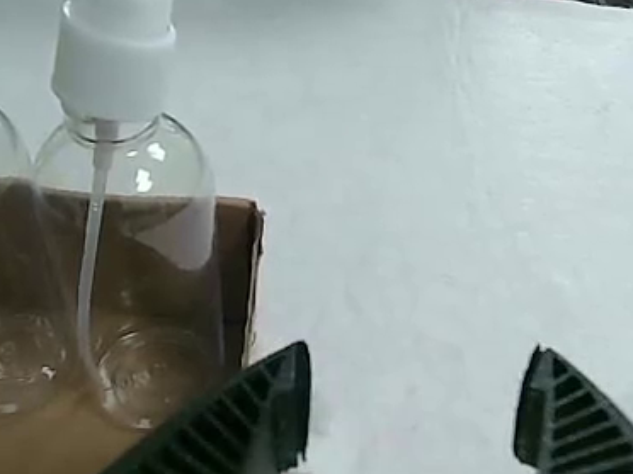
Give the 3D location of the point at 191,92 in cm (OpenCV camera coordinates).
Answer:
(-5.9, -6.8, 37.3)

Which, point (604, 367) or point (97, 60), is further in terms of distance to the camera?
point (604, 367)

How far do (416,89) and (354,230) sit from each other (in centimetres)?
11.7

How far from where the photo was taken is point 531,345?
0.27 metres

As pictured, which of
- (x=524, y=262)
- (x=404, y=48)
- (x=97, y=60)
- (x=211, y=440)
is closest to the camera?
(x=211, y=440)

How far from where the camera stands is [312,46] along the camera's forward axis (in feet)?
1.36

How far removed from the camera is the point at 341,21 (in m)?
0.44

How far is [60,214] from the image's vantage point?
16.0 centimetres

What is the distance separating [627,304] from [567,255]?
0.03 meters

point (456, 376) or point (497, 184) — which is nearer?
point (456, 376)

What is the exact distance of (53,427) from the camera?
0.23 metres

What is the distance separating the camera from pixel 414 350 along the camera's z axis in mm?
263

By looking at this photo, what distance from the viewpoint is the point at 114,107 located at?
14.8 cm

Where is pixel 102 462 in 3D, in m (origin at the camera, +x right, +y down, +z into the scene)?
(-0.062, 0.066, 0.223)

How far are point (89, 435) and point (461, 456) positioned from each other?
113 mm

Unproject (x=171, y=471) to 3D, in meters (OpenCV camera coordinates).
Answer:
(-0.020, 0.032, 0.103)

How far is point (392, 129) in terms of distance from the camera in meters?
0.36

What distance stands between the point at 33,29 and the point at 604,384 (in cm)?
32.1

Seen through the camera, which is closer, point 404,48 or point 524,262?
point 524,262

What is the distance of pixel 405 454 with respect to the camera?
0.23 meters

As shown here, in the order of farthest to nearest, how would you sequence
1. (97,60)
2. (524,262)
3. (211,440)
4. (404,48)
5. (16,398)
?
(404,48) → (524,262) → (16,398) → (97,60) → (211,440)

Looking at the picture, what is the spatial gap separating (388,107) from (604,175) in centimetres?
10.7

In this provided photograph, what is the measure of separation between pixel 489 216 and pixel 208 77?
0.515 feet
